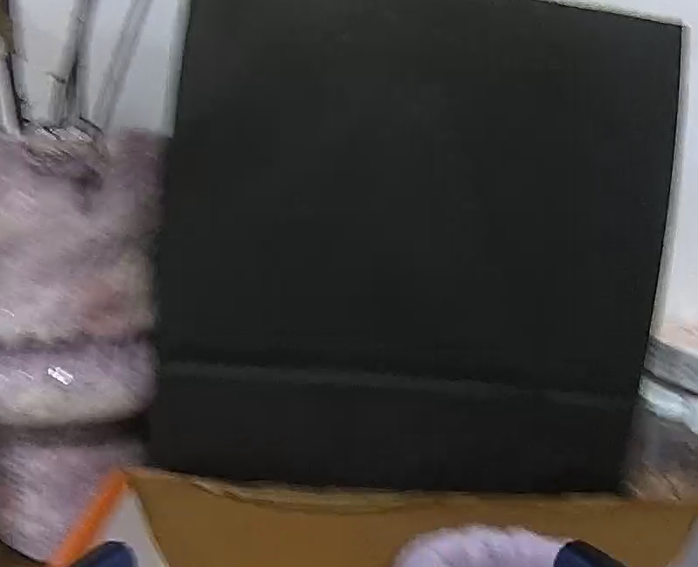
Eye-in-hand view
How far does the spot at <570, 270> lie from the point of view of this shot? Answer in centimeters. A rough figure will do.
31 cm
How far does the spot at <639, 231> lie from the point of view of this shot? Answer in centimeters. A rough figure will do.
30 cm
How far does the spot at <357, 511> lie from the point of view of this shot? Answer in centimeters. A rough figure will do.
31 cm
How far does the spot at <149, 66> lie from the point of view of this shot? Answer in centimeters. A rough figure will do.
39 cm
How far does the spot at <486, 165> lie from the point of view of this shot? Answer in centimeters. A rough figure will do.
30 cm
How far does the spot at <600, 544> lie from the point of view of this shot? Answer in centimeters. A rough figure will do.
31 cm
